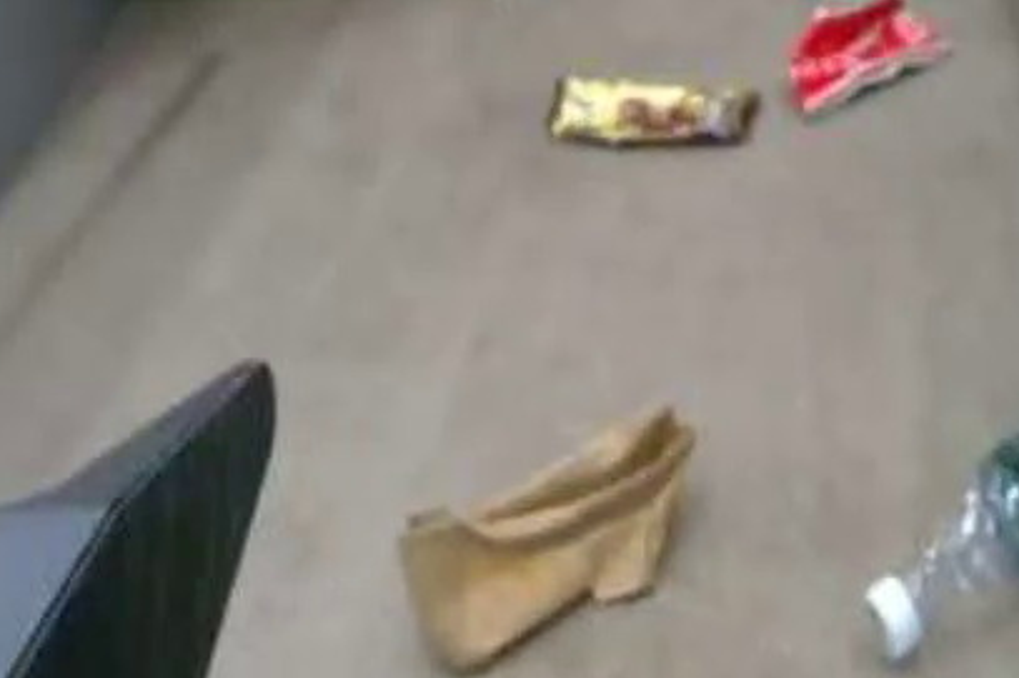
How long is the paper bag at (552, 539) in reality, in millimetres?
Maybe 172 mm.

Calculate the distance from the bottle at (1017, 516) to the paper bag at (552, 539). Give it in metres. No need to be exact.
Around 0.27 m.

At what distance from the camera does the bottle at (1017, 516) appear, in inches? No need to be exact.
Close to 26 in.

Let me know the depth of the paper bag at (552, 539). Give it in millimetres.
The depth is 747 mm.

